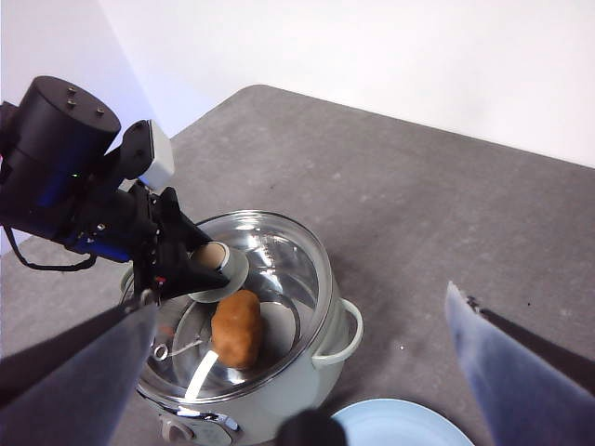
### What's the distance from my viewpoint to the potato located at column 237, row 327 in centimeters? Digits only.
46.0

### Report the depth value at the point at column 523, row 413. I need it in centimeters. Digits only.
9.5

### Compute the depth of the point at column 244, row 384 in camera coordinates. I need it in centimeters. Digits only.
38.1

